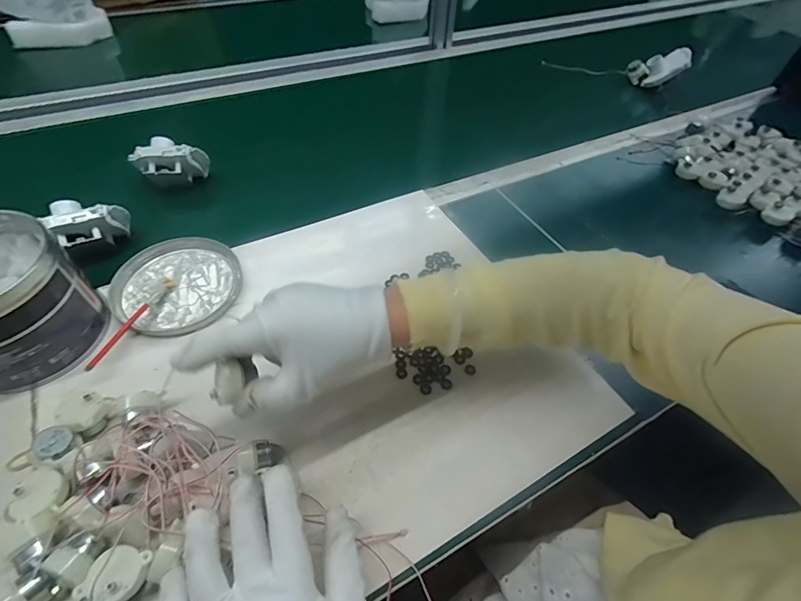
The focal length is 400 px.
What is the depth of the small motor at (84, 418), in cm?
33.5
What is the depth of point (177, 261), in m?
0.430
